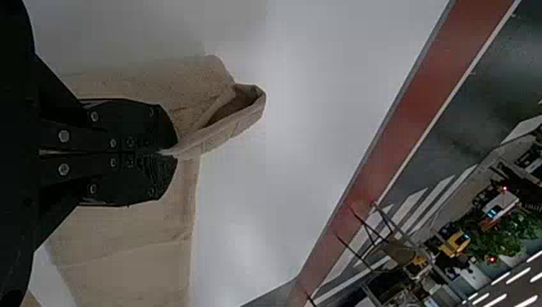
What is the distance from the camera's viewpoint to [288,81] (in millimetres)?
354

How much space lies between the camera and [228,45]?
28.0 centimetres

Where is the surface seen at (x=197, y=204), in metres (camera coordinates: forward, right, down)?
(0.416, -0.111, 0.078)

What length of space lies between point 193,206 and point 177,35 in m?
0.24

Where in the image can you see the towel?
(224, 131)

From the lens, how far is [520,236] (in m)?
8.41

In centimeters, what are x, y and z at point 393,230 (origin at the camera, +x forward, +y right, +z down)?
(398.0, 176.1, 113.4)

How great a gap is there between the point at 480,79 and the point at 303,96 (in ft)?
11.34

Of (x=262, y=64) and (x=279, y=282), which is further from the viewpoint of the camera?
(x=279, y=282)

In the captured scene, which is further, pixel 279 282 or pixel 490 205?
pixel 490 205

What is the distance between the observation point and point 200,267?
55.3 cm

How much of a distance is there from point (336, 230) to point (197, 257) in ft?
11.33

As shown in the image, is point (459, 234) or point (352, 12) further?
point (459, 234)

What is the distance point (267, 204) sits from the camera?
1.731ft

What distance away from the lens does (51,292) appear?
376 mm

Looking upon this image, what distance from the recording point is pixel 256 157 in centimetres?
42.0

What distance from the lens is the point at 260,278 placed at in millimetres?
773

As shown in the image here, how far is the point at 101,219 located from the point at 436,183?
5.43 m
